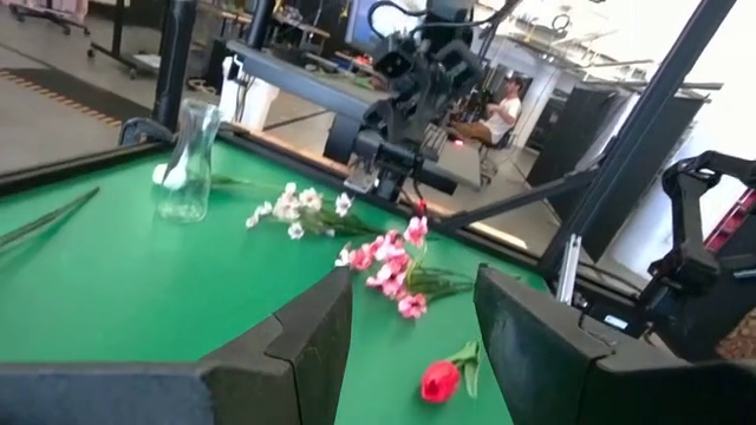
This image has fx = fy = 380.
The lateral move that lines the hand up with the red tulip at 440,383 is four centimetres right.
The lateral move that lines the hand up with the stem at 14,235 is thirty-four centimetres left.
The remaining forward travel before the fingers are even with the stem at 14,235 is twenty-two centimetres.
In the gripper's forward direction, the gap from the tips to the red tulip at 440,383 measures eighteen centimetres.
